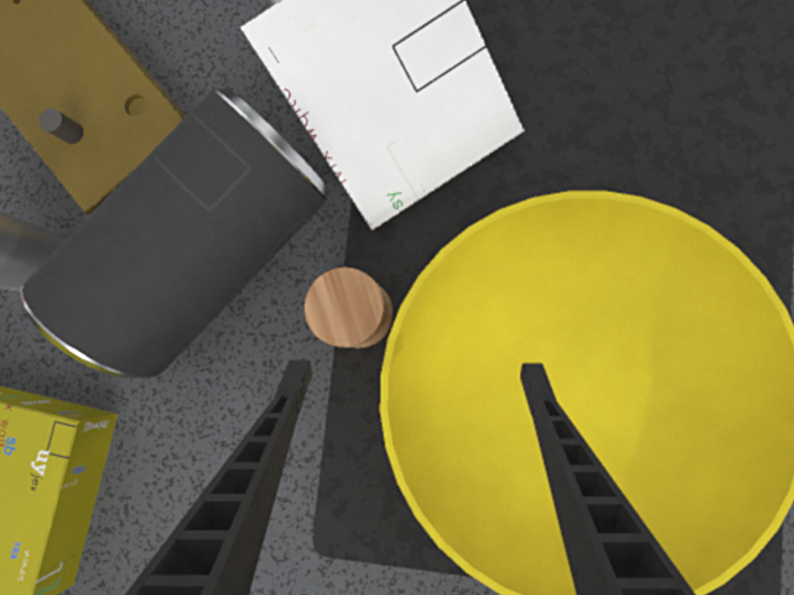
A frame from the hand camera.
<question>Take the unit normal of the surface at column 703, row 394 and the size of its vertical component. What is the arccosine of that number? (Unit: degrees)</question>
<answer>37 degrees</answer>
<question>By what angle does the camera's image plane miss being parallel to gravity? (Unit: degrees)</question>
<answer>81 degrees</answer>
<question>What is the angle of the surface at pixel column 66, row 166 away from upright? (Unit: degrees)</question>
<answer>90 degrees</answer>
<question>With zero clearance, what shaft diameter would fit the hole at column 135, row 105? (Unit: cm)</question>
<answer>1 cm</answer>
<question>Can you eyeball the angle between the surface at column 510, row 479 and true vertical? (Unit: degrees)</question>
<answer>63 degrees</answer>
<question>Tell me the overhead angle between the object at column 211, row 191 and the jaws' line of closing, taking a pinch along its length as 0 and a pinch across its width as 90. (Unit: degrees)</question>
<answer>47 degrees</answer>
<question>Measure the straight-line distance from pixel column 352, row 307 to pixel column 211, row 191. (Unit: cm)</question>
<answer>7 cm</answer>
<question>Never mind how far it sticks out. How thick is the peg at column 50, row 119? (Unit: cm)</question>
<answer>1 cm</answer>
